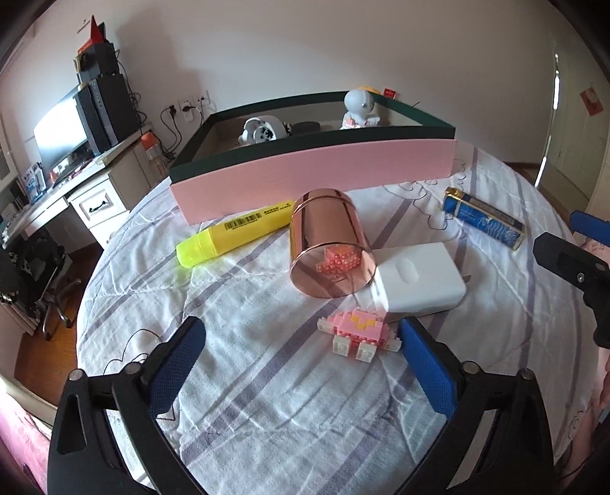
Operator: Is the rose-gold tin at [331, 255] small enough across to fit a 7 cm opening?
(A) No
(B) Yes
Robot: (B)
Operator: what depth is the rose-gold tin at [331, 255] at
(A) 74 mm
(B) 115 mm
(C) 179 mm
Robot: (B)
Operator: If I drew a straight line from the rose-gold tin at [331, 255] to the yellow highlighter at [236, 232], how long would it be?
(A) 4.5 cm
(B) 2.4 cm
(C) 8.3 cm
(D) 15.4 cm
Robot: (C)
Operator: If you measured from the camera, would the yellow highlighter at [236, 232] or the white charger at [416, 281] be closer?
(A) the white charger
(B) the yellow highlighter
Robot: (A)
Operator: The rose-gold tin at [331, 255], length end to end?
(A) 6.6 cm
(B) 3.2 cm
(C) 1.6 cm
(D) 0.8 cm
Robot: (A)
